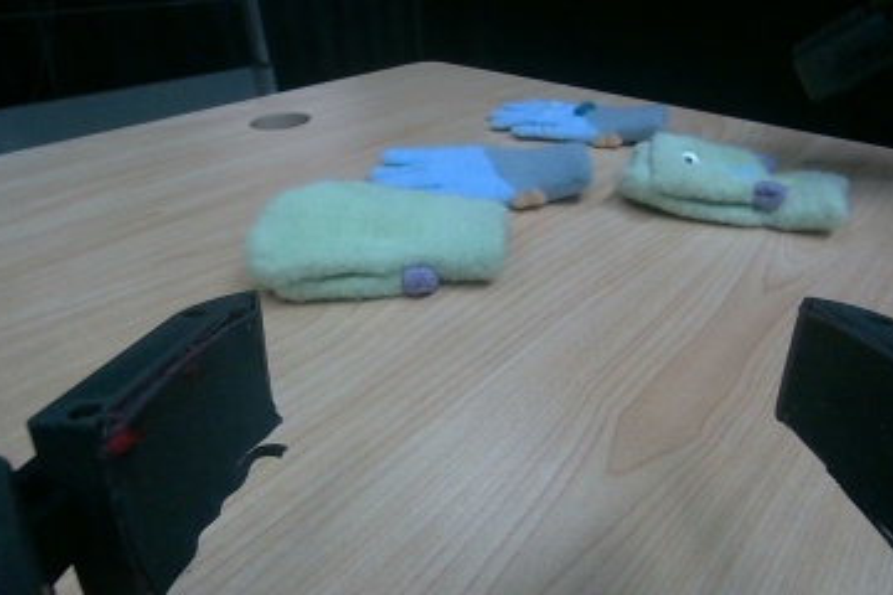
Which way, left or right, would the blue glove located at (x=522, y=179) travel in the picture if someone kicked it straight at the green mitten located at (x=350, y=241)?
left
In a left-right flipped copy of this picture, which side would the green mitten be on relative to the blue glove, left or right?
right
